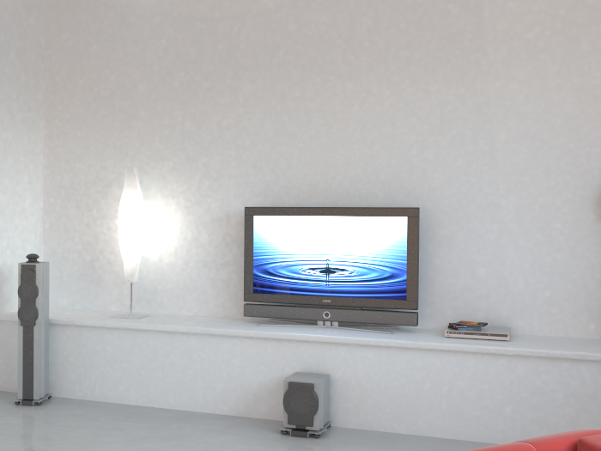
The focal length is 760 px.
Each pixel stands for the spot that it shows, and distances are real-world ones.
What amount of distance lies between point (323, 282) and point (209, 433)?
143 cm

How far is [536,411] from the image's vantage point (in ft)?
16.6

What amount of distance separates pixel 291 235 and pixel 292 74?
1319 millimetres

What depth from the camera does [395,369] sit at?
17.5ft

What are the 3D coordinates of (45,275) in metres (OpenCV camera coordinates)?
(-2.03, 0.40, 5.93)

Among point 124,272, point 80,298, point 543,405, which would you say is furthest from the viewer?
point 80,298

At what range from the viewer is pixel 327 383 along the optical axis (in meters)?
5.36

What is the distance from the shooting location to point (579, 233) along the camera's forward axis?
5556mm

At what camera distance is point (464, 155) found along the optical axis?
5.78 m

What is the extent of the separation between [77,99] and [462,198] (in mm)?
3466

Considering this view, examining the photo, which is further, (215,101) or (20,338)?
(215,101)

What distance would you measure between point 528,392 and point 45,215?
172 inches

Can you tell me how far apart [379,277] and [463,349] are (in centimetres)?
87

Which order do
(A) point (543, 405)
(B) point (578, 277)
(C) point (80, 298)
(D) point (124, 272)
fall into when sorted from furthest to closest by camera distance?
(C) point (80, 298) > (D) point (124, 272) > (B) point (578, 277) > (A) point (543, 405)

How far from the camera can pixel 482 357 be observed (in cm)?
516

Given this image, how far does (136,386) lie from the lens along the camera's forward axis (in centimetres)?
591

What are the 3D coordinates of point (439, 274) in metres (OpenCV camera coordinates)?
(1.04, 0.37, 5.83)

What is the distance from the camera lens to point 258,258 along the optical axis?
5989mm

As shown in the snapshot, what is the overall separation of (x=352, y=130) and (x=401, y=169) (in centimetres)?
50

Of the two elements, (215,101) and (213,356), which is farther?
(215,101)

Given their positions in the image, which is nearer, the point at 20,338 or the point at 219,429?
the point at 219,429

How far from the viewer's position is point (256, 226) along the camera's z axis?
19.7 ft

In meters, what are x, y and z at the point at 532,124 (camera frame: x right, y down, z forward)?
(1.67, -0.73, 5.64)
